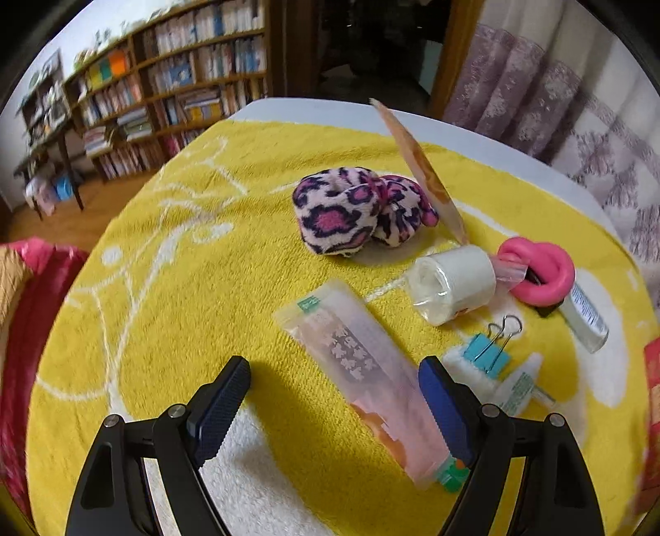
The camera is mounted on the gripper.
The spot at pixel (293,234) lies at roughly 16 centimetres from the camera.
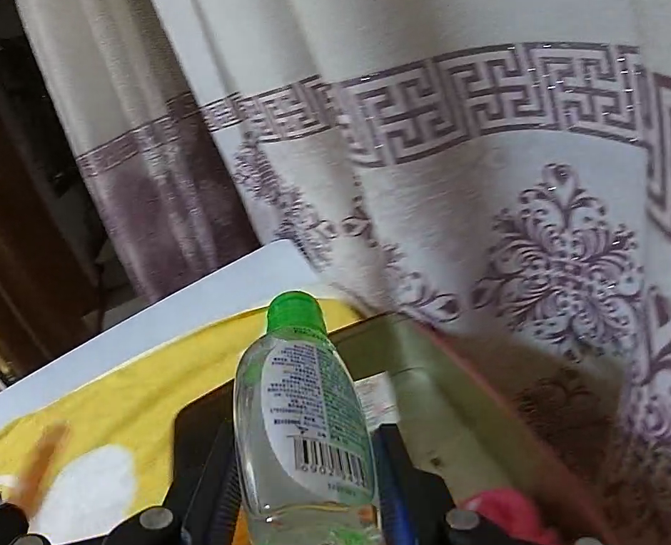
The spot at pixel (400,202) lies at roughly 23 centimetres from the camera.
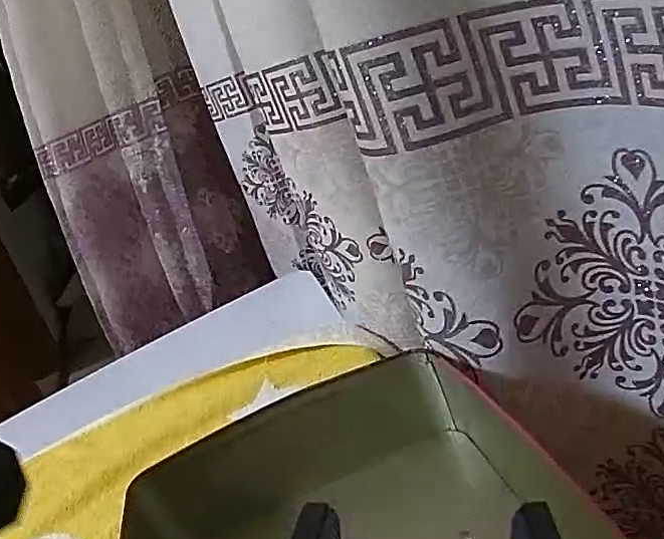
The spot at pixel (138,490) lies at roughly 29 centimetres from the camera.
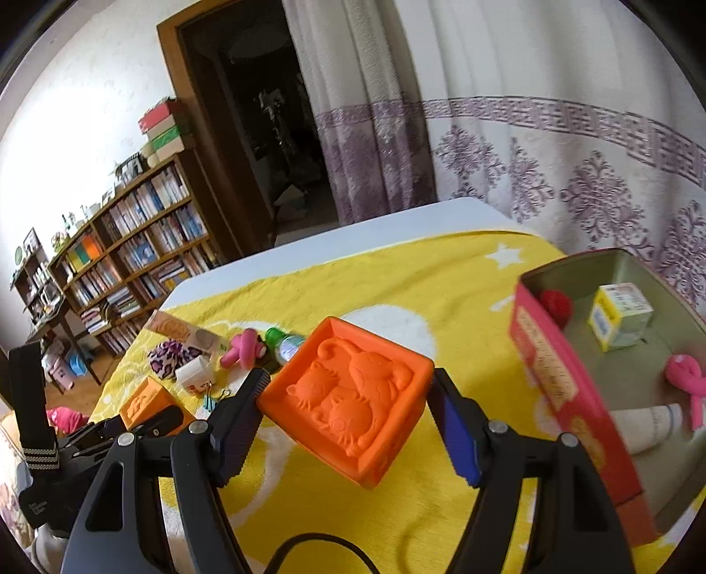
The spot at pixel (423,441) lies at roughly 17 centimetres from the camera.
